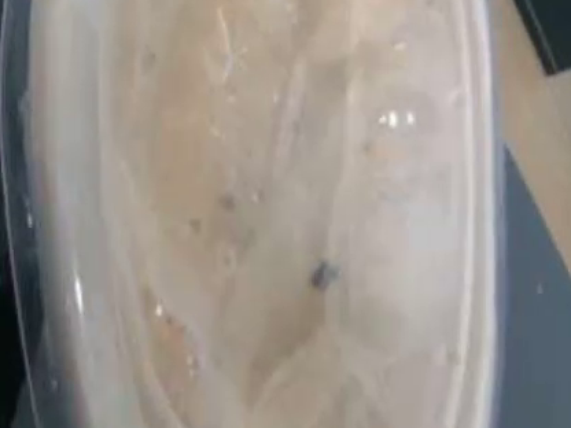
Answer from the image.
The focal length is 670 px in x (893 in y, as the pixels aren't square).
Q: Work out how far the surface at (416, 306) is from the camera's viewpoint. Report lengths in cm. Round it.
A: 18 centimetres
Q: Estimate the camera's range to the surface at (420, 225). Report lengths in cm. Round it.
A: 19 centimetres
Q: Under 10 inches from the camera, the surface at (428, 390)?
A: yes
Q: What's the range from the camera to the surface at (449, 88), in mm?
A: 198 millimetres
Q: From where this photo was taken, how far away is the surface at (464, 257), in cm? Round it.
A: 19 centimetres
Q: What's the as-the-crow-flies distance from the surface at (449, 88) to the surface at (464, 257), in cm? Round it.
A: 4 centimetres
